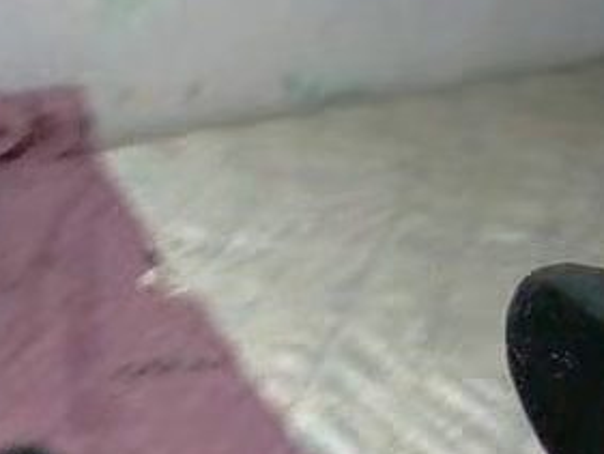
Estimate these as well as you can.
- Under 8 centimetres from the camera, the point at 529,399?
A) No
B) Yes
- A
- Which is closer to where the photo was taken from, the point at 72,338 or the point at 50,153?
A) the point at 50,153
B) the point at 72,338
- B
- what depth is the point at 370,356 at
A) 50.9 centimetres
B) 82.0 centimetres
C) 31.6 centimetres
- B
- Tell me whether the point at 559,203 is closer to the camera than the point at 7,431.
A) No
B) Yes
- A
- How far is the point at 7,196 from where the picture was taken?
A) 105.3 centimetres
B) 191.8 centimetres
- A
